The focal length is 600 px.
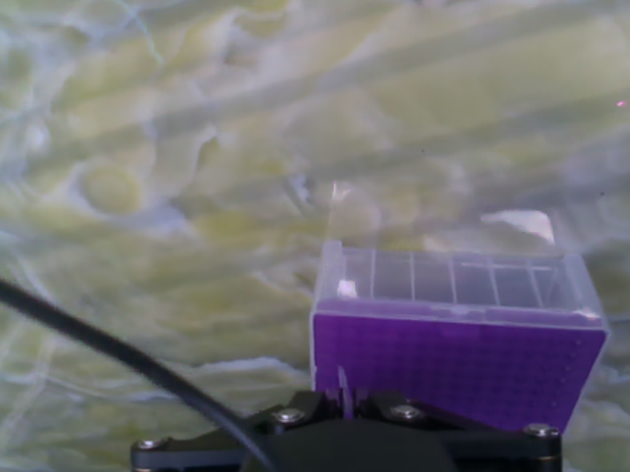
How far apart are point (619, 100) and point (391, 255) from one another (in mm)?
116

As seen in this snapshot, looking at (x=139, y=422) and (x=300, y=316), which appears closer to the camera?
(x=300, y=316)

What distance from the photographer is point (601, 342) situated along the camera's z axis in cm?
24.0

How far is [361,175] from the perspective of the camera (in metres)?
0.254

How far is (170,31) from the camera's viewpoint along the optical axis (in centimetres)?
22.2

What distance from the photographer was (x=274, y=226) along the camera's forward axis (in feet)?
0.912

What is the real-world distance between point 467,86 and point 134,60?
0.410 feet

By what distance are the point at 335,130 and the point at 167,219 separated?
93 millimetres

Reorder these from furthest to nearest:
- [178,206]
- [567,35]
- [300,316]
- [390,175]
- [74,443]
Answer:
[74,443], [300,316], [178,206], [390,175], [567,35]

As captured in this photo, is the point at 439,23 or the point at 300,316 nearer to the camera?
the point at 439,23

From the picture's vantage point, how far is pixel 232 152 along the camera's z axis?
254mm

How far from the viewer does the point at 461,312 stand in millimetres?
245

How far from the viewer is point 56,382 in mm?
379

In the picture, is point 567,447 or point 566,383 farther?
point 567,447

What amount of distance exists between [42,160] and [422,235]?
0.168 metres

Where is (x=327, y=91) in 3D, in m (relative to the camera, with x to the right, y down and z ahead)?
(0.005, -0.055, 0.230)

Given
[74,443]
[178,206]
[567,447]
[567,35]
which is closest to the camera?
[567,35]

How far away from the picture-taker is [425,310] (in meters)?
0.246

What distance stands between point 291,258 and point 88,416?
8.06 inches

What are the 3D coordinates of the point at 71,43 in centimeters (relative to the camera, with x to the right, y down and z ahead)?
(-8.9, -7.1, 23.0)

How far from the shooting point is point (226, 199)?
0.270m

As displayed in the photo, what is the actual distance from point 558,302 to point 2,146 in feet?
0.802

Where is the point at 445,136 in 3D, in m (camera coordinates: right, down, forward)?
(0.052, -0.040, 0.237)
